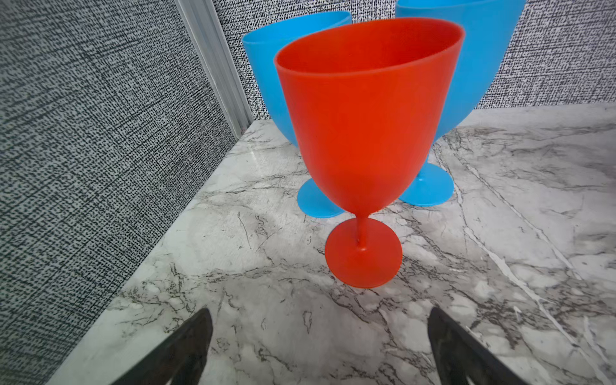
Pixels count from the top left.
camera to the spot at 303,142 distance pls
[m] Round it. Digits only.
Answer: 0.11
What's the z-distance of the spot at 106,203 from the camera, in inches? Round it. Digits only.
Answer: 10
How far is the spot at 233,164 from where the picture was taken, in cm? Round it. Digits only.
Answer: 35
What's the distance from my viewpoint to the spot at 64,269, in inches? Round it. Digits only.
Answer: 9
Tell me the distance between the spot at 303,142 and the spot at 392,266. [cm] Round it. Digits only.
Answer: 14
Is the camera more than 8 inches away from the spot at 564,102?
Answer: yes
